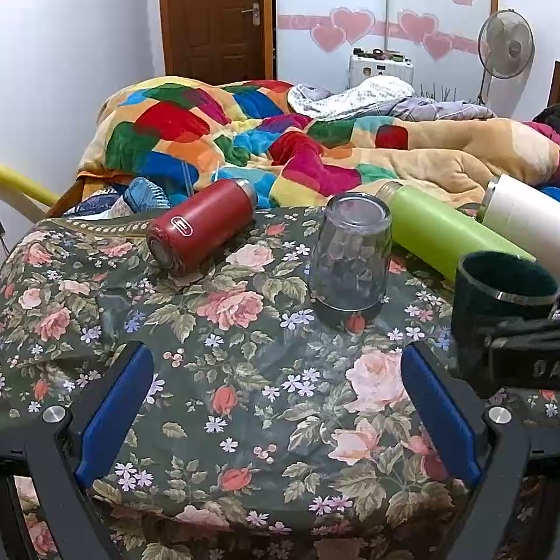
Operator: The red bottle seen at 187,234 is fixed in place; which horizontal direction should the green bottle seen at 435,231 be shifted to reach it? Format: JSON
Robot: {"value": "left"}
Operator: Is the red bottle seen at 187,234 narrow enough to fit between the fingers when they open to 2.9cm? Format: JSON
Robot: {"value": false}
